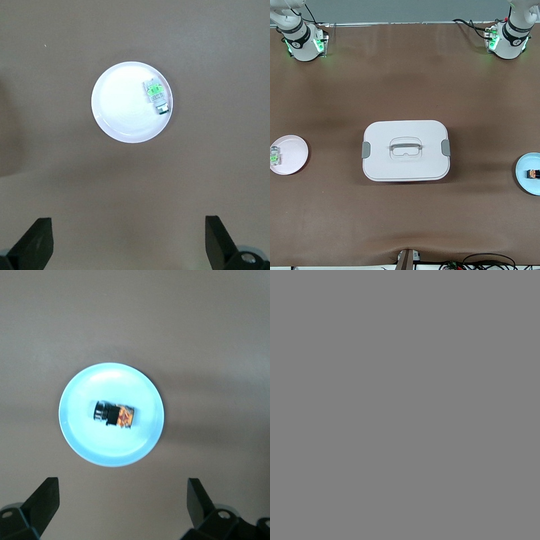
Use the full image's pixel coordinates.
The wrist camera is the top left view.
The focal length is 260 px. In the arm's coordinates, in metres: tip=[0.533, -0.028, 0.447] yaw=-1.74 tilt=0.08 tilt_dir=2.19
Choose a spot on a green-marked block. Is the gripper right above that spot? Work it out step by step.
Green-marked block: pixel (156, 96)
Where the gripper would land: (150, 119)
Gap right in the picture ≈ 0.014 m
Gap up in the picture ≈ 0.055 m
Picture right, in the arm's axes = (cos(yaw), sin(yaw)) = (cos(-1.74), sin(-1.74)) = (-0.168, -0.986)
Picture up, in the arm's axes = (-sin(yaw), cos(yaw)) = (0.986, -0.168)
Move = gap right · picture right + gap up · picture up = 0.014 · (-0.168, -0.986) + 0.055 · (0.986, -0.168) = (0.052, -0.023) m
Target = tip + move = (0.533, -0.028) + (0.052, -0.023) = (0.585, -0.051) m
Distance to move = √(0.052² + (-0.023)²) = 0.057 m
Lined up (within 0.02 m)? 0.057 ≥ 0.02, so no
